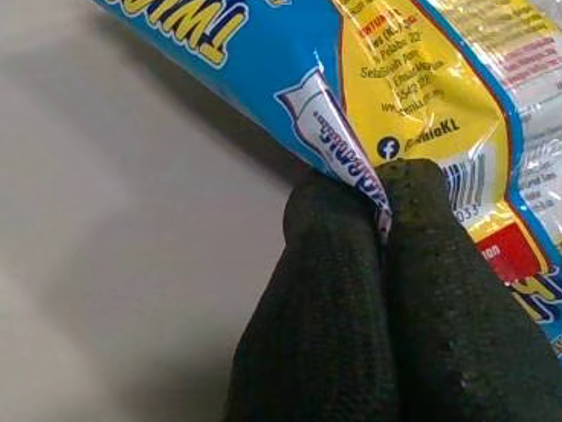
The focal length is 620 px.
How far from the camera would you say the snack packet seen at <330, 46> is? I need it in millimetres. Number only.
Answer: 100
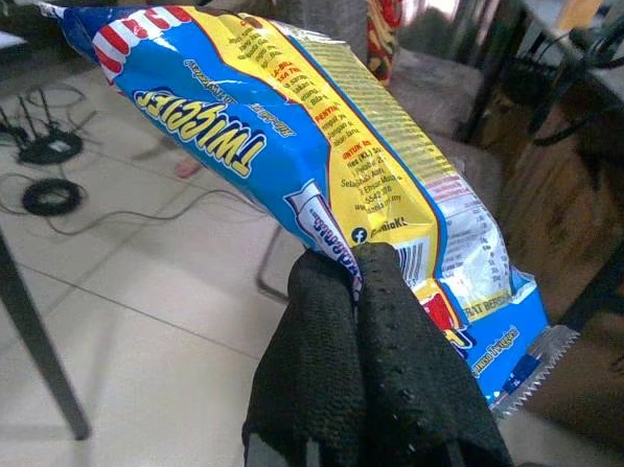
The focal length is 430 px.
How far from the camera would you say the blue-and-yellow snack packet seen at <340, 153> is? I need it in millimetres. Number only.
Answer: 112
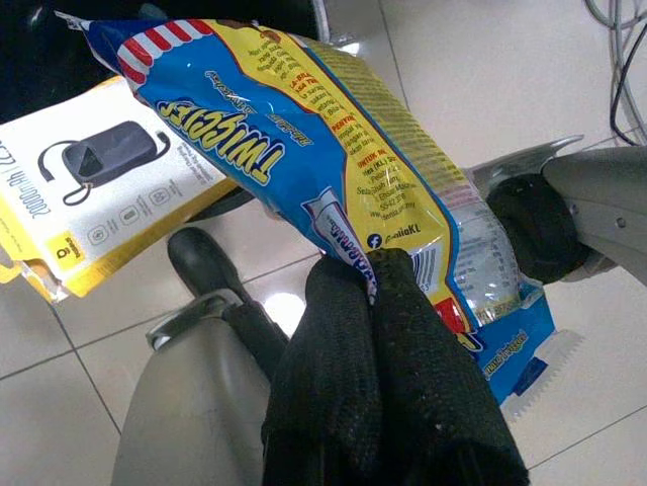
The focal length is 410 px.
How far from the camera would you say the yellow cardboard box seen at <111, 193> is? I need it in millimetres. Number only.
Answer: 264
